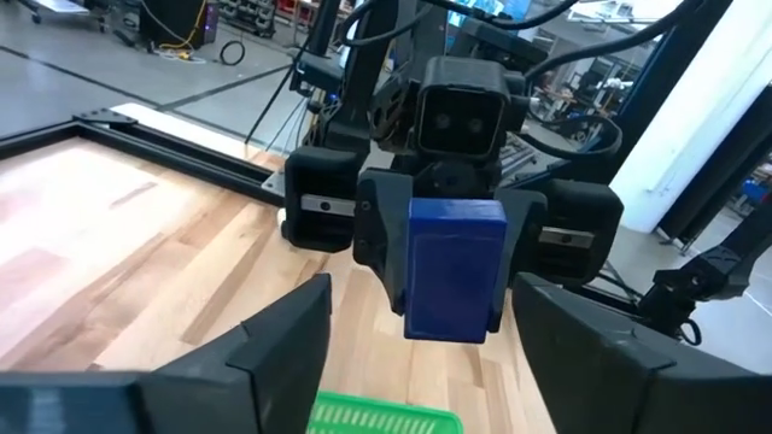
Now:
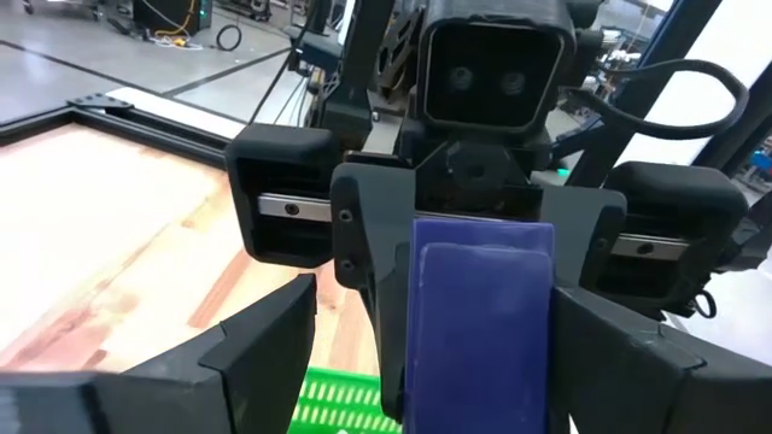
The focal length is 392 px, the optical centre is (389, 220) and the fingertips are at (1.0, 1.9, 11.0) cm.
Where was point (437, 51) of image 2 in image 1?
[428, 104]
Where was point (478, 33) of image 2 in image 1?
[452, 94]
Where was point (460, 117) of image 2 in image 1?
[442, 147]
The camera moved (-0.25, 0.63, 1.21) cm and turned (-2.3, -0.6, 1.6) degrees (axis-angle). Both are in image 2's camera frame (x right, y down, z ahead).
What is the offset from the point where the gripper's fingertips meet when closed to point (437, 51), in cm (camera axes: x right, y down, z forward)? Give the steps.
In image 1: (428, 104)
Lens distortion: small
Without the rotation = (428, 104) rotated by (2.3, 0.6, -1.6) degrees = (429, 85)
Disparity in y = 85 - 51 = 34 px
Pixels from centre = 85 - 220 = -135 px
Depth = (focal length * move down - pixels from centre * move ahead) / disparity = (392 * 0.63 - (-135) * 1.21) / 34 = (246.96 - (-163.35)) / 34 = 410.31 / 34 = 12.1 cm
Right of the camera = (x - centre x) * depth / focal length = (437 - 389) * 12.1 / 392 = 1.5 cm
Down from the camera = (y - centre y) * depth / focal length = (51 - 220) * 12.1 / 392 = -5.2 cm
From the fingertips = (right, down, depth) - fingertips = (1.5, -5.2, 12.1) - (1.0, 1.9, 11.0) = (0.5, -7.1, 1.1) cm
Would closing now pinch that exact spot? no
